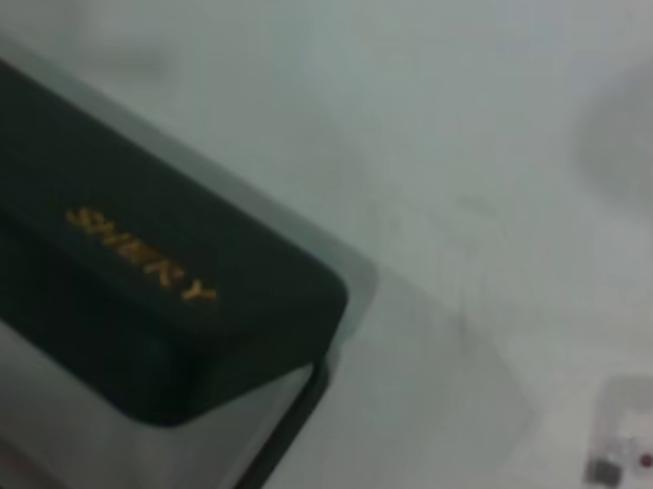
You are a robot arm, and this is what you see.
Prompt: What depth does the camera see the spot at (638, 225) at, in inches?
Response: About 9.3 inches.

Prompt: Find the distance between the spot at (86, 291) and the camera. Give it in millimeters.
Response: About 171 millimeters.

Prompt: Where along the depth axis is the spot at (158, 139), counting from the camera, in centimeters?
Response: About 26.3 centimeters.

